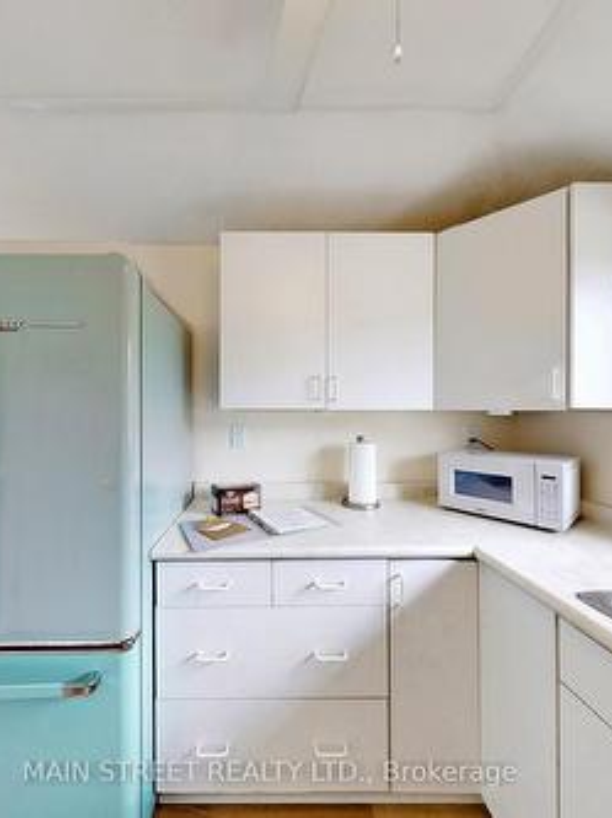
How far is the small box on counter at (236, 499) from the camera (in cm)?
198.6
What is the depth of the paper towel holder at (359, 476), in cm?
206.2
